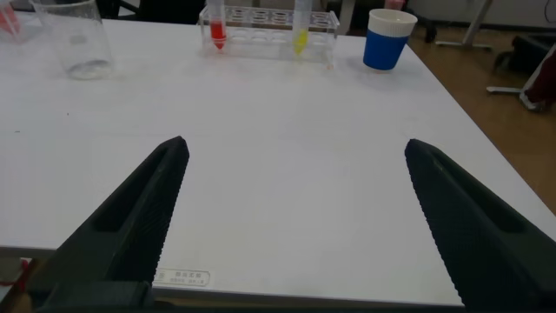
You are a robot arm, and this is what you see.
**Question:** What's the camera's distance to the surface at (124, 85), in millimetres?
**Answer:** The surface at (124, 85) sits about 430 mm away.

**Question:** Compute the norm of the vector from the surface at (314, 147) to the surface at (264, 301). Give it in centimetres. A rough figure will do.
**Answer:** Roughly 19 cm.

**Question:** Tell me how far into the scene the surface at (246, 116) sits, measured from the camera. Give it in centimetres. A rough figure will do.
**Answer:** The camera is 39 cm from the surface at (246, 116).

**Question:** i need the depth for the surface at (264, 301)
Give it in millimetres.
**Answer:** 220 mm from the camera.

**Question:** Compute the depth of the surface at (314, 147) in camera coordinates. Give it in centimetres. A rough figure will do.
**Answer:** 35 cm.

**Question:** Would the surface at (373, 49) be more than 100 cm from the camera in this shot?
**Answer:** no

